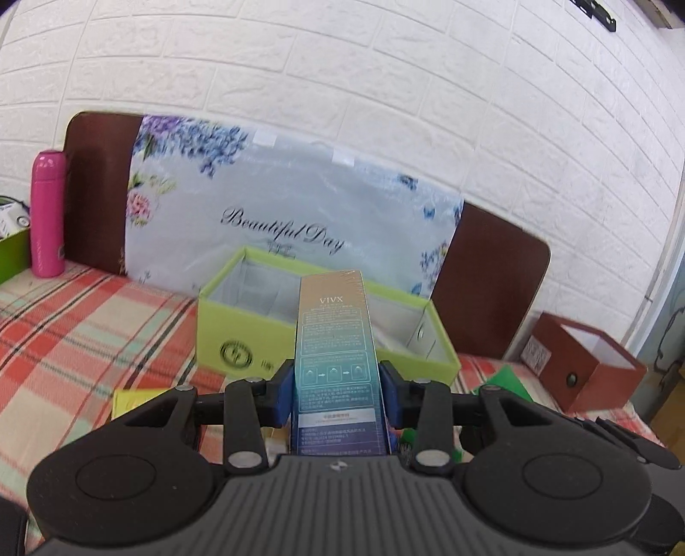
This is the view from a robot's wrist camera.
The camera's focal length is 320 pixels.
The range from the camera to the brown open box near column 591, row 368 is thirty-eight centimetres.
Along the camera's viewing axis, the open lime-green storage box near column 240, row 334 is thirty centimetres out.
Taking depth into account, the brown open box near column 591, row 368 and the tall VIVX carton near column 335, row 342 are forty-nine centimetres apart.
